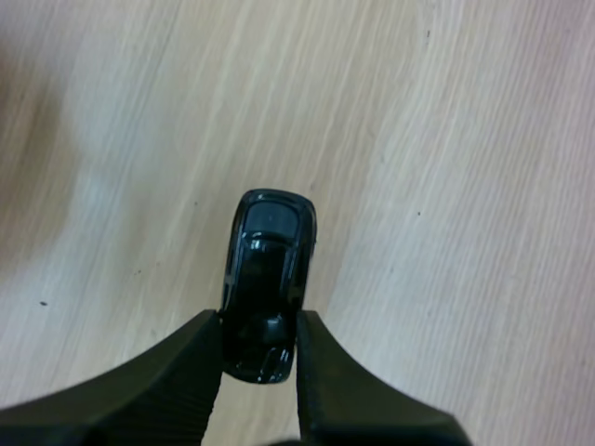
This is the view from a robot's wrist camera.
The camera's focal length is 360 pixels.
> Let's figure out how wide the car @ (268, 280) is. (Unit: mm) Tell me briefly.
Measured across, the car @ (268, 280) comes to 27 millimetres.
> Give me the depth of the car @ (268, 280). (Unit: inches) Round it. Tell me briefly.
The car @ (268, 280) is at a depth of 5 inches.
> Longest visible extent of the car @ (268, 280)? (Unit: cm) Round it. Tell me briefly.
Judging from the image, the car @ (268, 280) is about 7 centimetres long.
